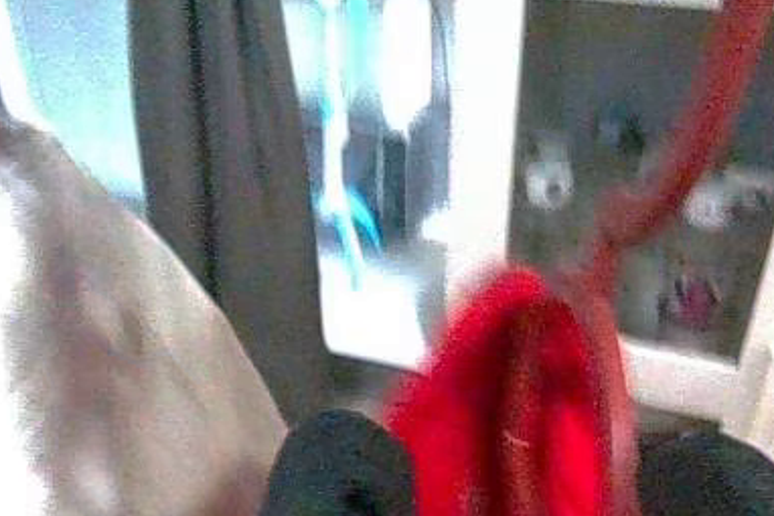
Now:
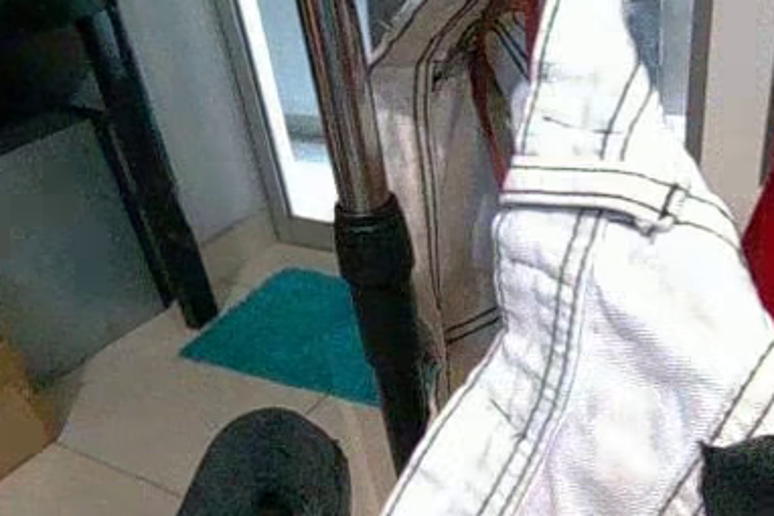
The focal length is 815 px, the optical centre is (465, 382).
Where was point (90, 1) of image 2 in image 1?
out of view
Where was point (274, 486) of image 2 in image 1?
on the gripper
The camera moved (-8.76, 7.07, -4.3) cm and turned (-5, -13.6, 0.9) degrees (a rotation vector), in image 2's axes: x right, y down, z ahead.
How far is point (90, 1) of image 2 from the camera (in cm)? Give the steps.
In image 1: out of view, so can't triangulate
Estimated depth ≈ 126.3 cm
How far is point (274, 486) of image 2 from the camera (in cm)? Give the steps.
In image 1: it moves with the camera, so can't triangulate
Estimated depth ≈ 8.1 cm
